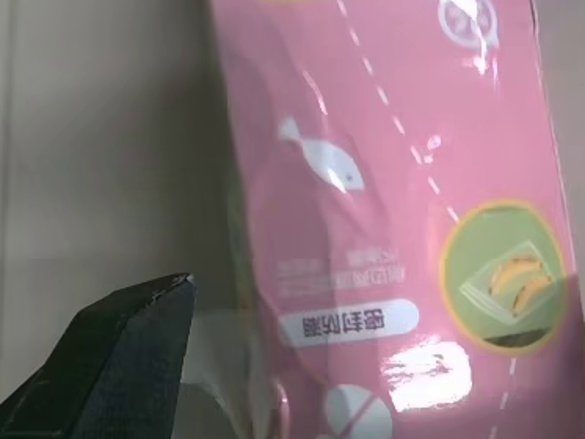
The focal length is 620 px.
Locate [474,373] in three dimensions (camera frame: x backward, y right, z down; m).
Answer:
(-0.087, 0.026, 0.022)

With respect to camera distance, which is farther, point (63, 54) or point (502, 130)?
point (63, 54)

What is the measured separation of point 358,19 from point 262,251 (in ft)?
0.121

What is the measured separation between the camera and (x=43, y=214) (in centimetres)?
15.2

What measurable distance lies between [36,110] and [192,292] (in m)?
0.078

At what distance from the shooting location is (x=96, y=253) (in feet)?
0.487

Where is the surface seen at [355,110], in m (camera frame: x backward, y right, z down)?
(-0.091, 0.009, -0.016)

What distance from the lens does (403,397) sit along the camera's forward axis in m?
0.086

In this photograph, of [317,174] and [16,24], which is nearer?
[317,174]

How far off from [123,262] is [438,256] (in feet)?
0.276

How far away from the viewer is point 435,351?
0.087 m

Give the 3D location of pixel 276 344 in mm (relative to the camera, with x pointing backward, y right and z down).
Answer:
(-89, -2, 18)

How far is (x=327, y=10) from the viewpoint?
9.1 centimetres

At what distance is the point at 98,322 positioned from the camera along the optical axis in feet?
0.264

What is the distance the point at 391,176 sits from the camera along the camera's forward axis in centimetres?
8.9

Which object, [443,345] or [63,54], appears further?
[63,54]

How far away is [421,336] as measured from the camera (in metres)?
0.087

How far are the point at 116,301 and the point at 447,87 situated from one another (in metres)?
0.058

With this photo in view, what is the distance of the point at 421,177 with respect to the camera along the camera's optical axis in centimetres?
9.0

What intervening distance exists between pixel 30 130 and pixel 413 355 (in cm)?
11.3
